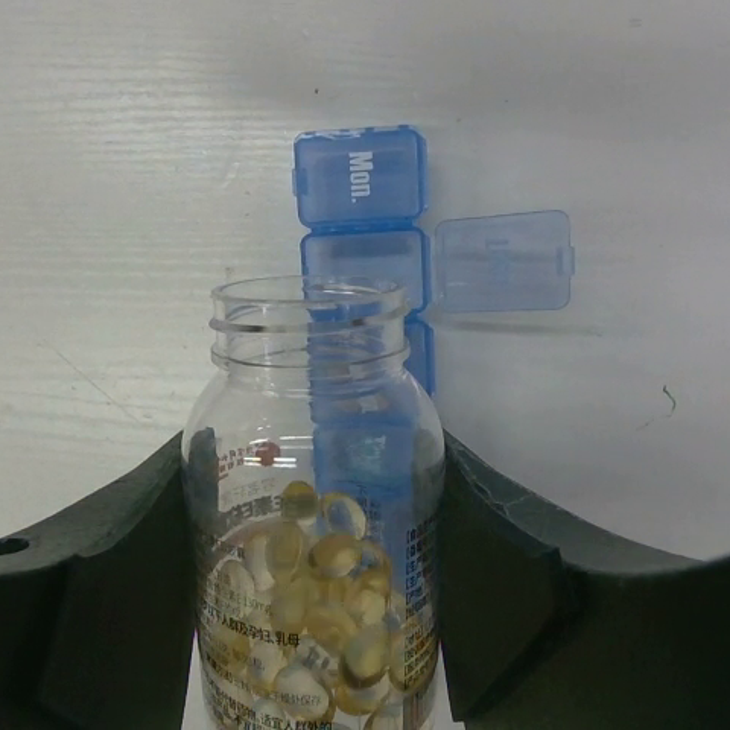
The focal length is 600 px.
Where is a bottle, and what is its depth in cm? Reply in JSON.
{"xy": [314, 440], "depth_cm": 9.4}
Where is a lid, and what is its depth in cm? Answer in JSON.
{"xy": [358, 178], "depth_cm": 17.6}
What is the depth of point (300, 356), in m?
0.095
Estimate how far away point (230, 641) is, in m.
0.101
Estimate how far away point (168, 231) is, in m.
0.204
